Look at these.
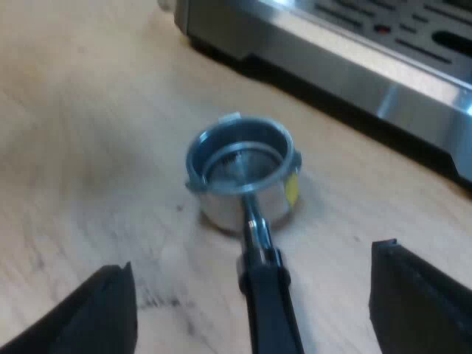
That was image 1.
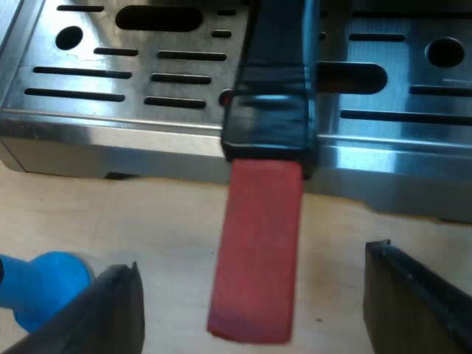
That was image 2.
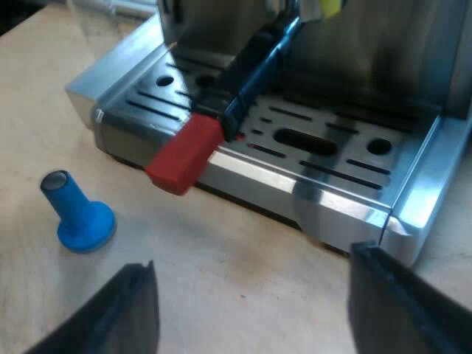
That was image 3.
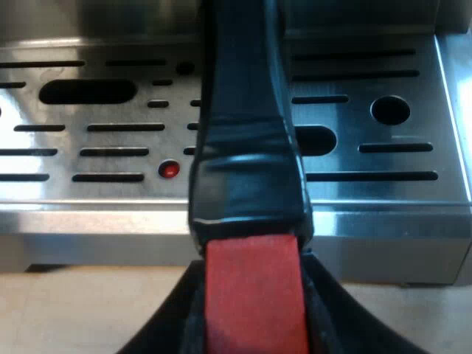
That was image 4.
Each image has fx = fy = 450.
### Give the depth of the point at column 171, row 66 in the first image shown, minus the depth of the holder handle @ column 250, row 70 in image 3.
9.3 centimeters

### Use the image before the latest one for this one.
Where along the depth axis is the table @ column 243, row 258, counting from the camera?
roughly 37.2 centimeters

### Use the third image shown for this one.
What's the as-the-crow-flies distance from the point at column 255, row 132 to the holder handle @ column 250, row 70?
roughly 12.1 centimeters

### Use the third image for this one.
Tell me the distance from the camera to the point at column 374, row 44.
roughly 36.3 centimeters

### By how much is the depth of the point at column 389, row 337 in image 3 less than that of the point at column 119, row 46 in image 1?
28.4 centimeters

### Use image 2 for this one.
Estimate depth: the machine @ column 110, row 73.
roughly 27.1 centimeters

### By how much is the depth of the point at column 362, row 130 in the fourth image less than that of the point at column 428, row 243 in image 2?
3.4 centimeters

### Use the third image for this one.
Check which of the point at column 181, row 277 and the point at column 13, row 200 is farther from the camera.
the point at column 13, row 200

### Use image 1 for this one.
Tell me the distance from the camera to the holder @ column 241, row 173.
roughly 26.3 centimeters

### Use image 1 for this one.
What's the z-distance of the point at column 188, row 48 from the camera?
roughly 37.5 centimeters

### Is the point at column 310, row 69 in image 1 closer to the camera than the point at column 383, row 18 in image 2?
no

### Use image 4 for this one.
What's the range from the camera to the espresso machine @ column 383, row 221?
roughly 20.0 centimeters

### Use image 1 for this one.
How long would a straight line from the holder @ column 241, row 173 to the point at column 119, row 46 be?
roughly 18.9 centimeters

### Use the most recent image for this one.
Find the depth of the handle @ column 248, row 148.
roughly 10.1 centimeters

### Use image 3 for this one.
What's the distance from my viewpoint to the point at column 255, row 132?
roughly 38.6 centimeters

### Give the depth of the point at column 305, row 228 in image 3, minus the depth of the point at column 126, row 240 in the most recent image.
13.4 centimeters

